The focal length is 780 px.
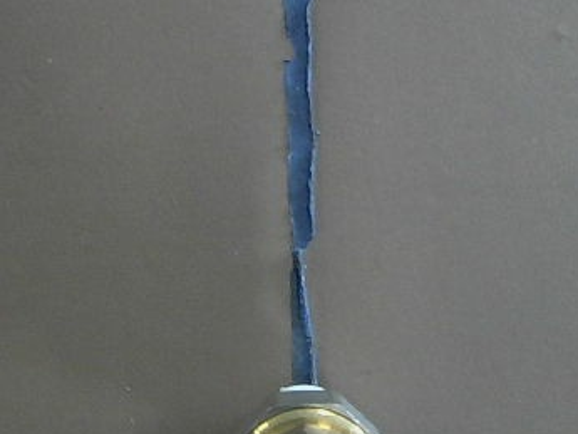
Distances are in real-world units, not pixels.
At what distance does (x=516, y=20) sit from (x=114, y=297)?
0.490 feet

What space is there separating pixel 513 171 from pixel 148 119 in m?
0.113

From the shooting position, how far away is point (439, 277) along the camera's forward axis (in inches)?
9.50

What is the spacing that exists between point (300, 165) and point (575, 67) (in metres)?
0.090

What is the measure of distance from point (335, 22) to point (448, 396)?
0.392 ft

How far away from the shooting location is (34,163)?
23.2 centimetres

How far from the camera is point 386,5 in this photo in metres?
0.238

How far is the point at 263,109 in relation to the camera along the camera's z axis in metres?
0.236

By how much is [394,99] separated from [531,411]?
10.5 centimetres

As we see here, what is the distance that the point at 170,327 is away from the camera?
236 mm

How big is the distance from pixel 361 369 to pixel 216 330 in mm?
45

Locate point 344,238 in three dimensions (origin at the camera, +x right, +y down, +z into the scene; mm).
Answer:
(17, 7, 239)

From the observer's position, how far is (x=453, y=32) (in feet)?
0.786

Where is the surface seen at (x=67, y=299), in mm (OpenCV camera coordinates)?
(-67, 25, 234)

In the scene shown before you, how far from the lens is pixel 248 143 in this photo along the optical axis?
0.236 metres

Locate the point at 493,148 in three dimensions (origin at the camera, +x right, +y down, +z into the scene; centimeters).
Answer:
(6.3, -2.1, 24.1)

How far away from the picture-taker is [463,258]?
242 millimetres

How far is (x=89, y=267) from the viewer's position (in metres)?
0.234
